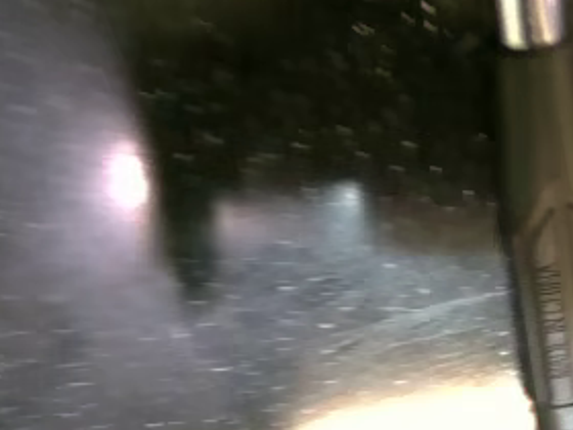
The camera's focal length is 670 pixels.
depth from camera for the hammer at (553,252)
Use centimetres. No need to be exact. 12 cm
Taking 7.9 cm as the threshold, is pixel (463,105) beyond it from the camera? Yes
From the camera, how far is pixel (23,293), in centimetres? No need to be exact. 14 cm
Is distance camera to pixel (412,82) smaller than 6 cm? No
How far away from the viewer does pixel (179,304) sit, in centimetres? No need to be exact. 14 cm
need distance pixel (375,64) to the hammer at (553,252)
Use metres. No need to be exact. 0.05 m
